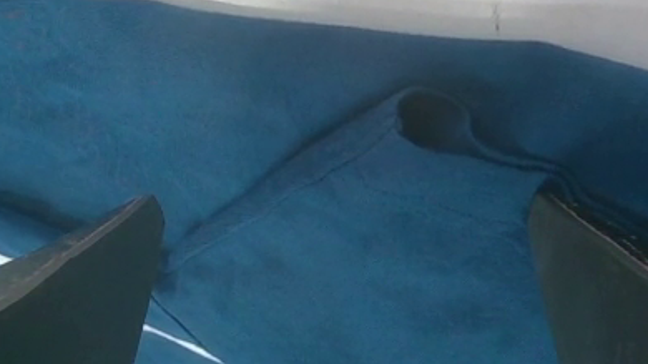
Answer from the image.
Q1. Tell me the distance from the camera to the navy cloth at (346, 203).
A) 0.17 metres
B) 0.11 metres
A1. A

